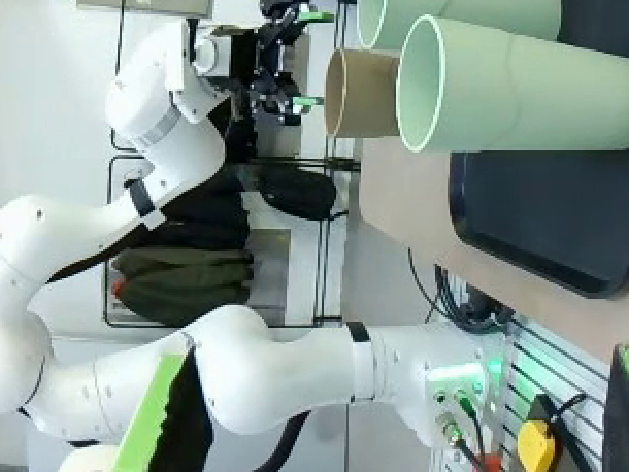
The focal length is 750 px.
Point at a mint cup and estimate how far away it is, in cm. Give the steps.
Location: (477, 87)
Opposite edges: (522, 36), (522, 149)
Apparent size = 149 - 36 = 113 px
True size: about 7.2 cm
Distance from the camera = focal length * true size / apparent size = 750 * 7.2 / 113 = 47.8 cm
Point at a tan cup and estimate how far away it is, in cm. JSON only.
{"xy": [363, 77], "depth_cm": 65.9}
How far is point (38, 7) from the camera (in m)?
3.889
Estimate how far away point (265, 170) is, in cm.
399.4
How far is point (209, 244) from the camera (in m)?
3.956
